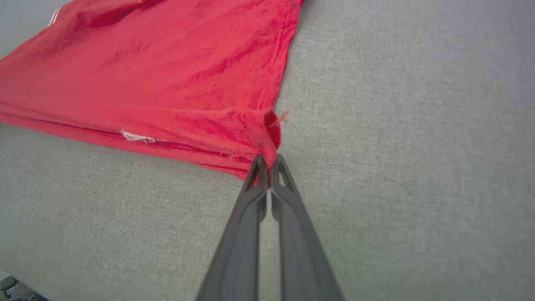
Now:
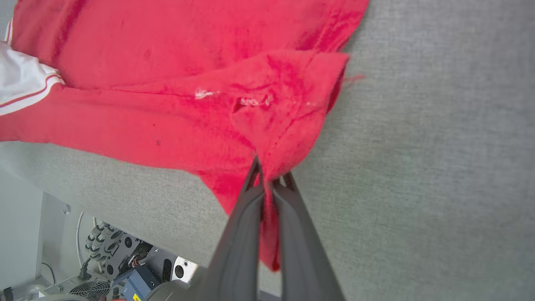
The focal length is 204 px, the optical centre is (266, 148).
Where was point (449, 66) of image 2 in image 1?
[352, 151]
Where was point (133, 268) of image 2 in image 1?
out of view
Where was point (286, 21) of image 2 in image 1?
[245, 106]
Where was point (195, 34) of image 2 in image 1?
[173, 101]
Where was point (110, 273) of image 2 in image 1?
out of view
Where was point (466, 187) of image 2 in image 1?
[370, 245]
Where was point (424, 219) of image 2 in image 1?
[340, 274]
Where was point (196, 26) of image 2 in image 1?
[175, 96]
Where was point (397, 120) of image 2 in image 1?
[318, 186]
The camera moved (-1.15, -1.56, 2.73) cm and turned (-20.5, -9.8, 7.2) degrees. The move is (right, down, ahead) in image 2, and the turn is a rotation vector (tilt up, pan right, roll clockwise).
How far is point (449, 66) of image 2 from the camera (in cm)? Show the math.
In image 1: (352, 151)
Lens distortion: too large to triangulate
Depth by eye ~ 10.9 cm
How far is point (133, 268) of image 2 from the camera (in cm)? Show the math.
In image 1: out of view, so can't triangulate
Depth by eye ~ 47.8 cm
